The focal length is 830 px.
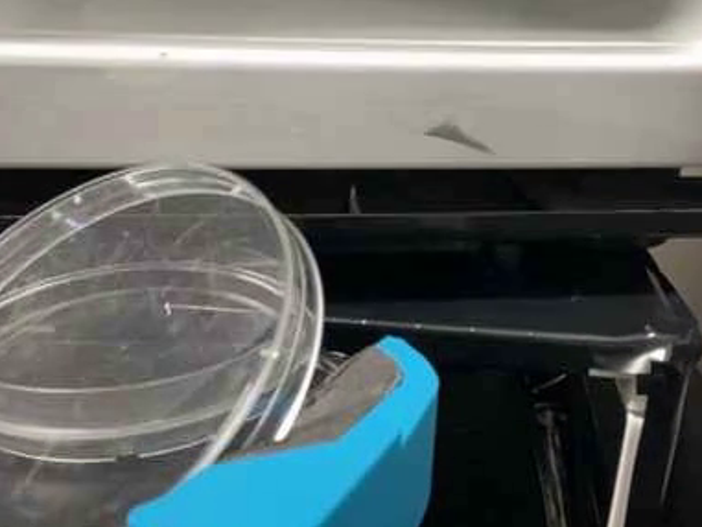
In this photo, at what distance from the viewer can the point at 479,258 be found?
295 mm

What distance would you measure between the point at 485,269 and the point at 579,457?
140 mm

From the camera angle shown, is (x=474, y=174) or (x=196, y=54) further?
(x=474, y=174)

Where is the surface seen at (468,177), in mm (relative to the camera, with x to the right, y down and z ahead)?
(39, -28, 275)

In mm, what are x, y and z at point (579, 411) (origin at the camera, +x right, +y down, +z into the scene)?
(110, 71, 394)

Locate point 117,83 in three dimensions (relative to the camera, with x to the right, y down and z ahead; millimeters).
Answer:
(-68, -52, 245)

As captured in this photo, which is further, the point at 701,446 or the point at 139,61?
the point at 701,446

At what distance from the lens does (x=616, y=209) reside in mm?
271

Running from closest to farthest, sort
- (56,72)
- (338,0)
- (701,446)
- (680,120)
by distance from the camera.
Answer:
1. (56,72)
2. (680,120)
3. (701,446)
4. (338,0)

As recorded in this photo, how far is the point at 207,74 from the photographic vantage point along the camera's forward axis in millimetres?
246

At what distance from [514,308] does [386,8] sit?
0.24 m

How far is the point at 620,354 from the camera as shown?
9.73 inches

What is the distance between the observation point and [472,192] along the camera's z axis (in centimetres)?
27.5

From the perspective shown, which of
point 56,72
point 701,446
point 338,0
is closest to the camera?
point 56,72

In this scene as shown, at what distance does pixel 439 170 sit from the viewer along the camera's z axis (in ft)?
0.90

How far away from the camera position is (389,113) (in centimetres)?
25.7

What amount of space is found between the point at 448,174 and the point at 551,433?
0.26 meters

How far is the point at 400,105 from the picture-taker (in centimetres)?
25.6

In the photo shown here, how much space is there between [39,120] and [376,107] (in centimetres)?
10.0

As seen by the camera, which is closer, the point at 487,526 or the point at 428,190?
the point at 428,190

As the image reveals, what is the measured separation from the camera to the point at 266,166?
25.9cm

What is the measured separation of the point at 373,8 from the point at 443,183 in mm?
207

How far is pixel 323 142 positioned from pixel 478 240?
0.06 m
